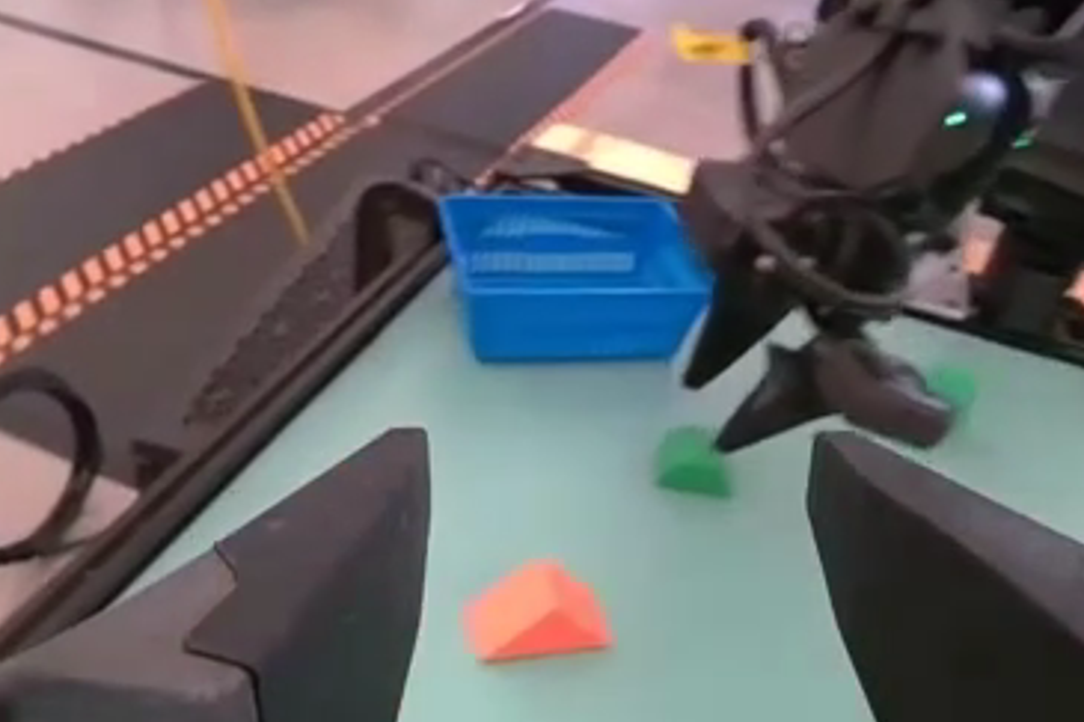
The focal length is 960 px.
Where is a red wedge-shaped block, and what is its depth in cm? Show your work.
Position in the image: (539, 613)
Edge pixels: (463, 617), (599, 603)
Apparent size = sqrt((599 - 463)^2 + (617 - 603)^2) = 137 px
Real size: about 5.8 cm
Depth = focal length * real size / apparent size = 960 * 5.8 / 137 = 40.6 cm
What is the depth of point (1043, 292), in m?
0.618
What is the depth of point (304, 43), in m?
3.273
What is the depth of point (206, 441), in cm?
45.2
